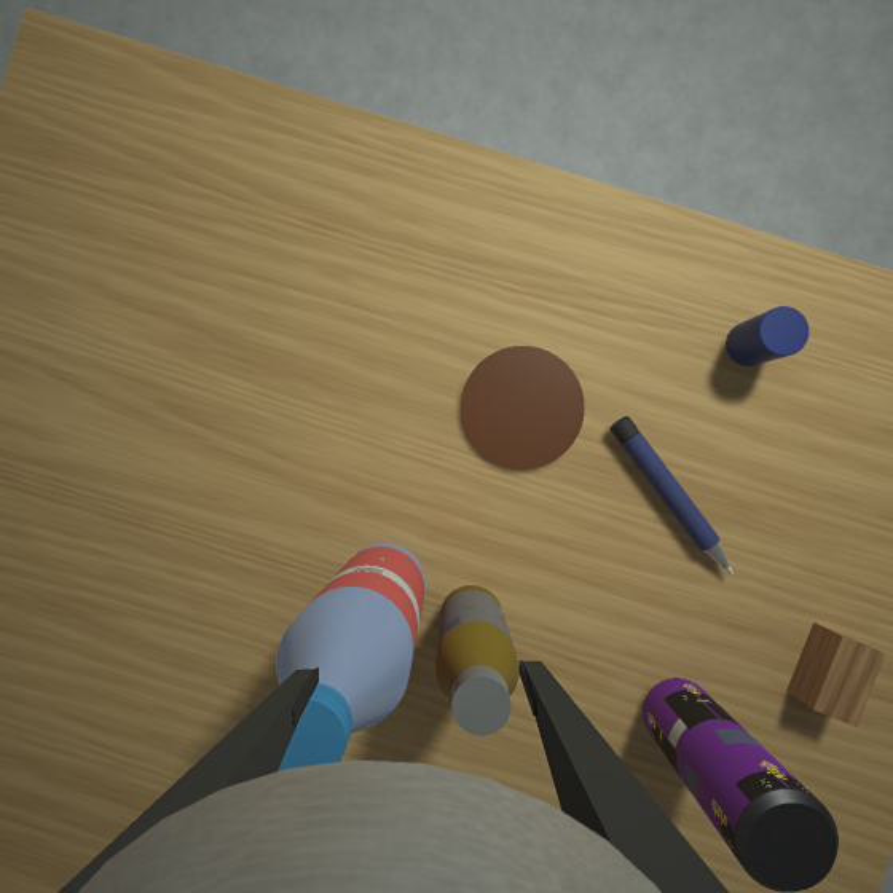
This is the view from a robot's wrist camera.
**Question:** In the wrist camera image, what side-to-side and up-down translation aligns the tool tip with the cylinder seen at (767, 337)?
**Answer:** right: 232 mm; up: 146 mm

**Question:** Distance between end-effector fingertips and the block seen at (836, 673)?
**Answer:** ~362 mm

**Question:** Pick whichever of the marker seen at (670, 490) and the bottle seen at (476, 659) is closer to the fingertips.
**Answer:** the bottle

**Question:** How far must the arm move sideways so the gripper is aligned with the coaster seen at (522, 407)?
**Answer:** right: 69 mm

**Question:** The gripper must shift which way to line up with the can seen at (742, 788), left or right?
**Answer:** right

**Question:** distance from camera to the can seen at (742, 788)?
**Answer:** ~268 mm

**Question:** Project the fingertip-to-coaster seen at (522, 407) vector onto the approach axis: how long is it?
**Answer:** ~229 mm

